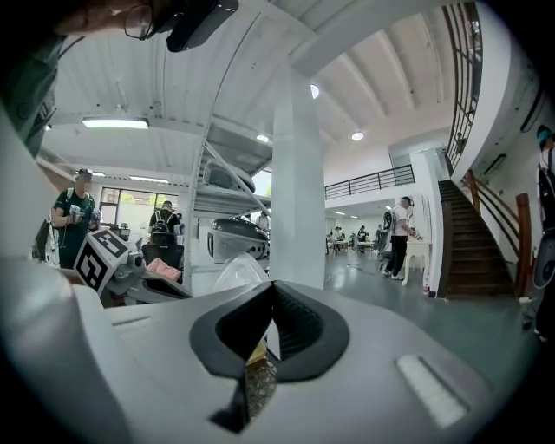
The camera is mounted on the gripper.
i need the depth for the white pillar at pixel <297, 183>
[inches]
It's about 27 in away.

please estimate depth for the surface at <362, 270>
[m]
Depth: 2.65 m.

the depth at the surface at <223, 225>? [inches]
About 30 in from the camera.

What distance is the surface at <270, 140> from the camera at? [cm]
The depth is 94 cm.

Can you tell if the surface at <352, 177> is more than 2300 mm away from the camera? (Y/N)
Y

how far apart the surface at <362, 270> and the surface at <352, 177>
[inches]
That's roughly 182 in.

